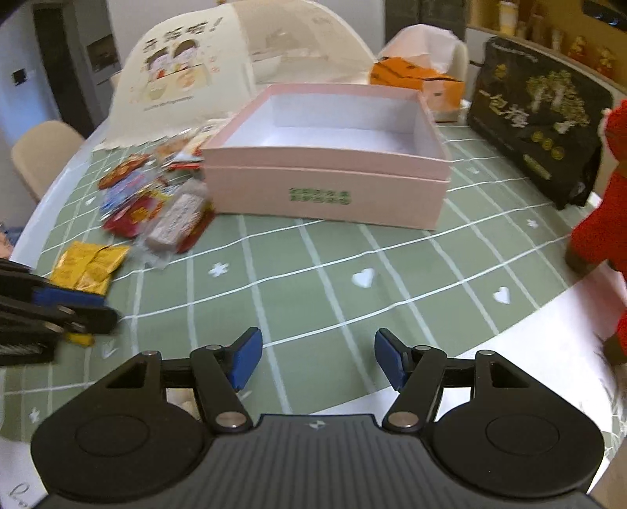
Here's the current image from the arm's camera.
Okay, how far behind pixel <198, 193> does pixel <182, 114> sit? Answer in cm. -> 15.0 centimetres
What's the depth of pixel <493, 239> in this frame? Answer in cm. -> 22.3 centimetres
Give me the depth of pixel <109, 168>. Answer in cm. -> 38.1 centimetres
